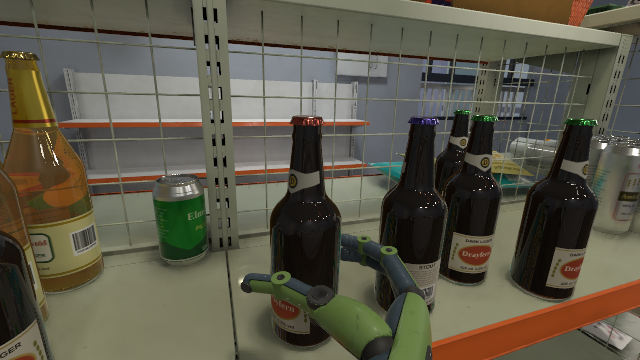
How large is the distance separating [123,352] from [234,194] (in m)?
0.23

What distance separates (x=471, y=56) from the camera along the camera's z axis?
2.789 ft

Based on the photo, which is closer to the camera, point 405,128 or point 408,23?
point 408,23

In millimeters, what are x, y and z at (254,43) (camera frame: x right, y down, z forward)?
(-157, -327, 712)

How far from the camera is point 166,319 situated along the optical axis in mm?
322

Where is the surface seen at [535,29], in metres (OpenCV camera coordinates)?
(0.408, -0.285, 0.562)

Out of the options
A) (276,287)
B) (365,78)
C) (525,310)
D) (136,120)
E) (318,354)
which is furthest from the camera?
(365,78)

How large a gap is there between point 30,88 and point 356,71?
287.8cm

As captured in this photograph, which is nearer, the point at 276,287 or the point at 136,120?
the point at 276,287

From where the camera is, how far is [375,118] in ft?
10.56

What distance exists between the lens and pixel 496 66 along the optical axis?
104.4 centimetres

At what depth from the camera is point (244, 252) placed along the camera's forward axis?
463 mm

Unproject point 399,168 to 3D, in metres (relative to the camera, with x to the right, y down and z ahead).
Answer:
(0.208, -0.030, 0.776)

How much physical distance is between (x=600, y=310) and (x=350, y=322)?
0.40 m

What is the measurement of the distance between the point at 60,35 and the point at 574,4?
2.97 m

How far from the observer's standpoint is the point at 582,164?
0.34 m

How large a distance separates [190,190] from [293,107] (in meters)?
2.54

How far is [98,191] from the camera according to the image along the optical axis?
8.128 feet

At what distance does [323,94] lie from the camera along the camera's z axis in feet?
9.54

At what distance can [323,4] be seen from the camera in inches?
16.64

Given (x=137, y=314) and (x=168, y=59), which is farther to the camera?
(x=168, y=59)

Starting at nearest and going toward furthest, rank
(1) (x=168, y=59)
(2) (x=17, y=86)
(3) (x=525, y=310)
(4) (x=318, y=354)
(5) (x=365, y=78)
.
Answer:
(4) (x=318, y=354) → (2) (x=17, y=86) → (3) (x=525, y=310) → (1) (x=168, y=59) → (5) (x=365, y=78)

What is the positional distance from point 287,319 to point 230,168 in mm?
241
